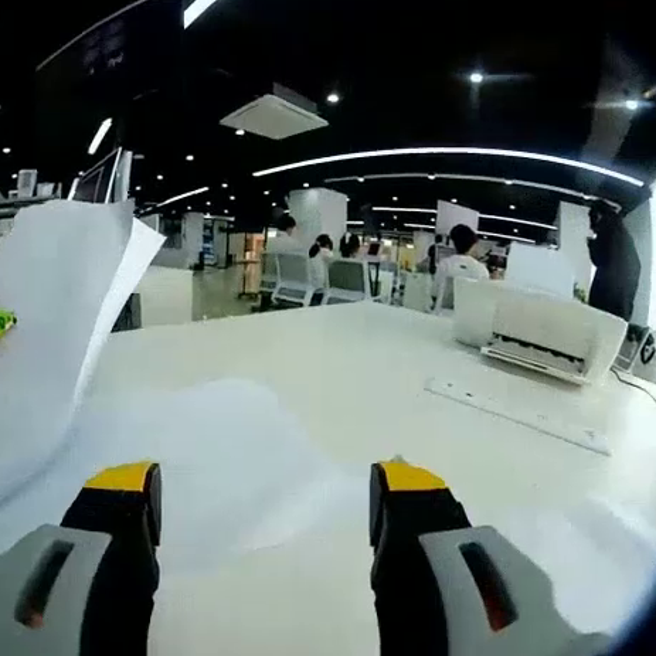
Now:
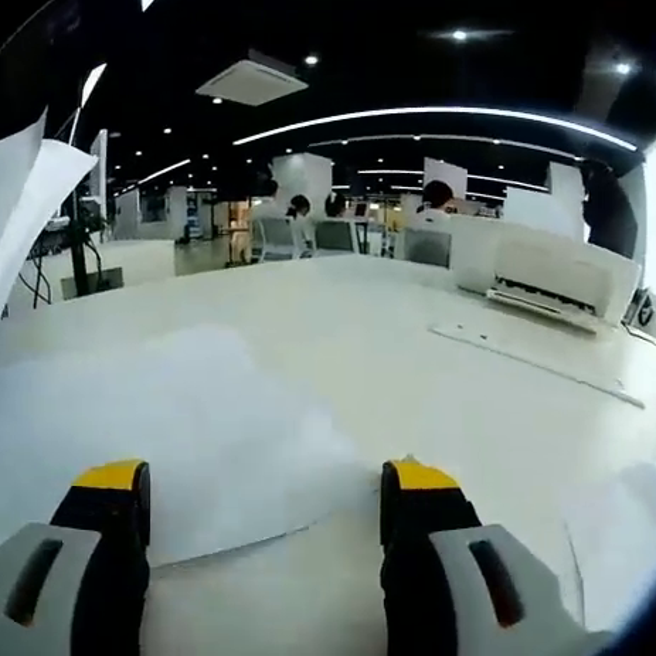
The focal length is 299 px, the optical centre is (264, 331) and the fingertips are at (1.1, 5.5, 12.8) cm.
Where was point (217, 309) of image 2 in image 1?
[245, 359]
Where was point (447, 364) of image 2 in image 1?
[433, 419]
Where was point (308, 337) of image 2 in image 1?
[323, 392]
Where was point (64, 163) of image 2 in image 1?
[146, 242]
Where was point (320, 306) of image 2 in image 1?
[334, 361]
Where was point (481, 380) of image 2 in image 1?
[459, 433]
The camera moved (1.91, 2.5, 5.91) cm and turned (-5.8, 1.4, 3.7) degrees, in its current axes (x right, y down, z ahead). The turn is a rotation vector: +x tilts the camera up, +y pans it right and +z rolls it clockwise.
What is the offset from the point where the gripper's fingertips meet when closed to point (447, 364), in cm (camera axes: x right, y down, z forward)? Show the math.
Same point in image 1: (433, 419)
Lens distortion: too large to triangulate
Estimated depth: about 21.1 cm
Right of the camera: about 14.9 cm
Down from the camera: about 2.7 cm
Offset = (right, down, depth) - fingertips = (14.9, 2.7, 21.1) - (1.1, 5.5, 12.8) = (13.8, -2.8, 8.3) cm
Between the fingers? no
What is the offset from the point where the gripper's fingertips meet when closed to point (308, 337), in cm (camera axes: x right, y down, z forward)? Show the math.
Same point in image 1: (323, 392)
Lens distortion: too large to triangulate
Estimated depth: about 27.0 cm
Right of the camera = (x - centre x) * depth / focal length = (308 - 264) * 27.0 / 299 = 4.0 cm
Down from the camera = (y - centre y) * depth / focal length = (337 - 331) * 27.0 / 299 = 0.5 cm
Offset = (right, down, depth) - fingertips = (4.0, 0.5, 27.0) - (1.1, 5.5, 12.8) = (2.9, -5.0, 14.2) cm
Between the fingers? no
